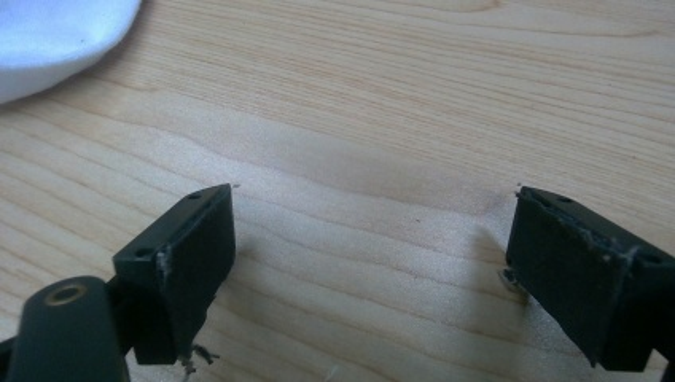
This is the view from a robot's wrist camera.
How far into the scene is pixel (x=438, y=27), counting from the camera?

15.0cm

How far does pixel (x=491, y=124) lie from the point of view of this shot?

12.6cm

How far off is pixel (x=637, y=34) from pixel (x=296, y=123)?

15.1cm

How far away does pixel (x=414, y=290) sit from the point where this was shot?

9.8cm

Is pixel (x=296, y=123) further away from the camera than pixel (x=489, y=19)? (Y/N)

N

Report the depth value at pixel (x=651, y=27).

14.9cm

